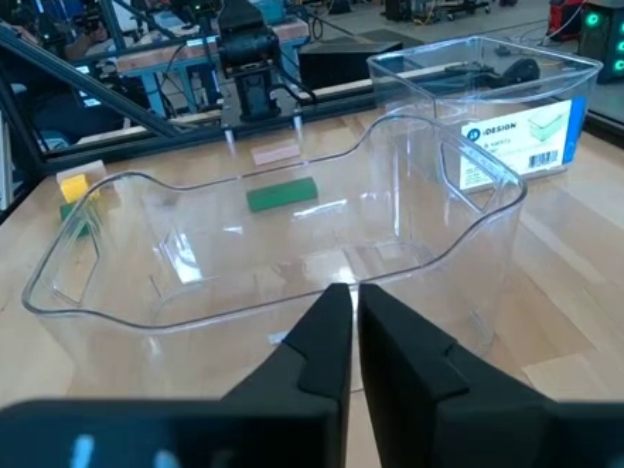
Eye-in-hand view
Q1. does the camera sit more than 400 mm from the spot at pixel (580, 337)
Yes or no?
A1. No.

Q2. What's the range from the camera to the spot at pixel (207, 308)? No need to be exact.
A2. 364 mm.

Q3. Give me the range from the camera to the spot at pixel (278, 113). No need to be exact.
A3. 700 mm.

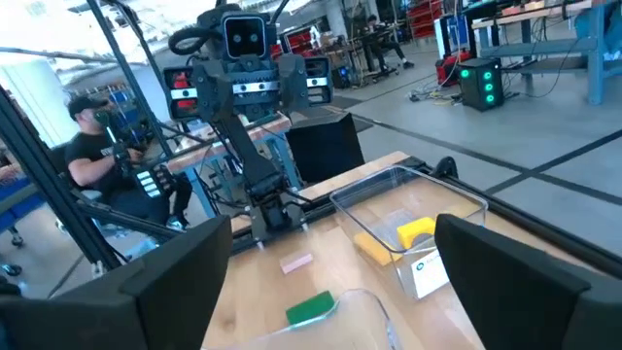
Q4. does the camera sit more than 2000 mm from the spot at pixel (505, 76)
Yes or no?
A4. Yes.

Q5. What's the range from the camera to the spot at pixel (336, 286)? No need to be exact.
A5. 515 mm.

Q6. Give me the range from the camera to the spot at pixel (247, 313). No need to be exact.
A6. 521 mm.

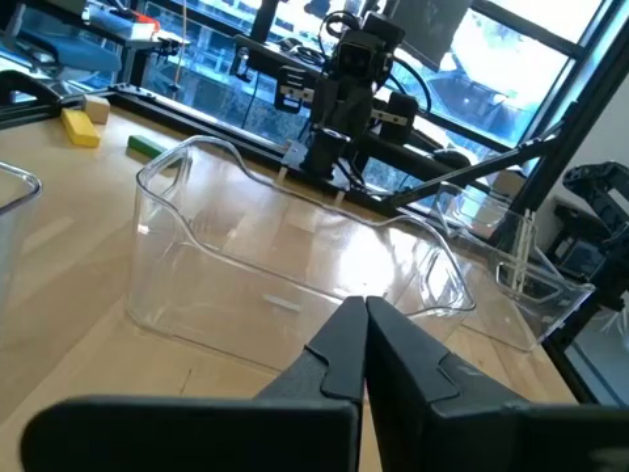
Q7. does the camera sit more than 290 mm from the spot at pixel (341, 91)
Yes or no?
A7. Yes.

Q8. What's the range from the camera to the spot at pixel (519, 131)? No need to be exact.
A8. 3554 mm.

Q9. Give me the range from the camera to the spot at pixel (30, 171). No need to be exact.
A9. 443 mm.

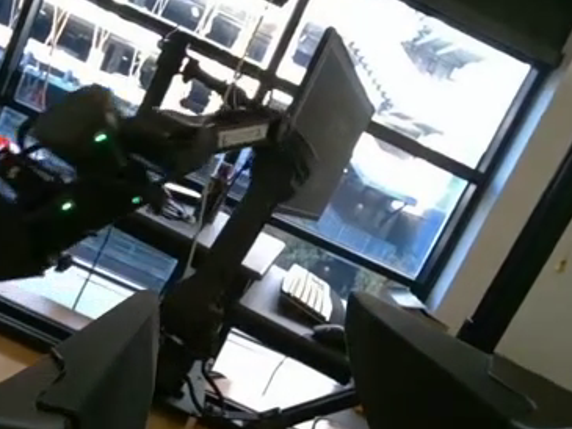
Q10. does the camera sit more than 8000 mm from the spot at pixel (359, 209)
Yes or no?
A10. No.

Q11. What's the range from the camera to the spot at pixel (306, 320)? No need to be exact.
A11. 1230 mm.

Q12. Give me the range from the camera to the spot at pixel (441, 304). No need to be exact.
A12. 3506 mm.

